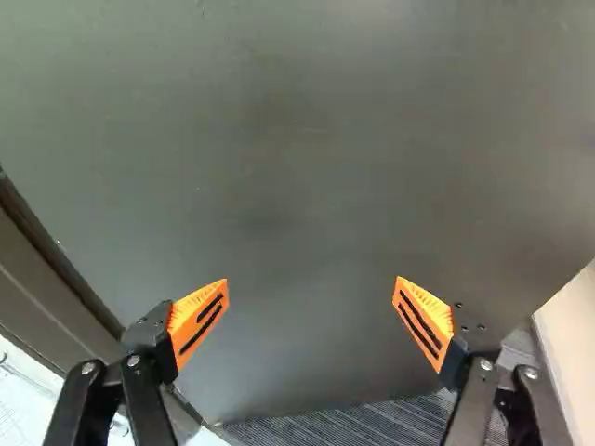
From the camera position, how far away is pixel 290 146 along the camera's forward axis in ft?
0.703

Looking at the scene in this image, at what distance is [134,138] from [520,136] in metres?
0.386

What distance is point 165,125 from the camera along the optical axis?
0.189 meters

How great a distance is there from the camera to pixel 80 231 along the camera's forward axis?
0.783 ft

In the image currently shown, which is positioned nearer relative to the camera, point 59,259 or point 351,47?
point 351,47

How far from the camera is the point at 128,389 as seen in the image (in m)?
0.092

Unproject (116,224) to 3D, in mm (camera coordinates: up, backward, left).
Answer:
(9, -240, 206)

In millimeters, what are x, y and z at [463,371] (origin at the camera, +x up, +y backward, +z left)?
(-66, -104, -76)

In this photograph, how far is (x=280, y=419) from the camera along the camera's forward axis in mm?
817

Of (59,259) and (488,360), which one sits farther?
(59,259)

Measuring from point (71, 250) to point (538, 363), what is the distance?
1679mm

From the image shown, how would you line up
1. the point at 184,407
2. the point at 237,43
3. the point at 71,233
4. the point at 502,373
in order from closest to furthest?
1. the point at 502,373
2. the point at 237,43
3. the point at 71,233
4. the point at 184,407

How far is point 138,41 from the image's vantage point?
0.152 metres

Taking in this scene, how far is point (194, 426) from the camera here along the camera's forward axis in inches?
29.50

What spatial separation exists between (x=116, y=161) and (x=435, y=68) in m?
0.294

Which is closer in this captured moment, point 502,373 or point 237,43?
point 502,373

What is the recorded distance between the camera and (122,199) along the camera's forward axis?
0.223 metres

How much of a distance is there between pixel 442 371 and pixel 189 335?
0.477ft

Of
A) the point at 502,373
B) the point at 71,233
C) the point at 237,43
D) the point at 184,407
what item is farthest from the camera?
the point at 184,407

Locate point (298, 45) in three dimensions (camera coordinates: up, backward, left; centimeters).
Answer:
(14.2, -16.7, 0.5)

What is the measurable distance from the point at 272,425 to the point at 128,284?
821 mm

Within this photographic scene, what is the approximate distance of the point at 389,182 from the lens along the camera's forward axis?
25.4cm
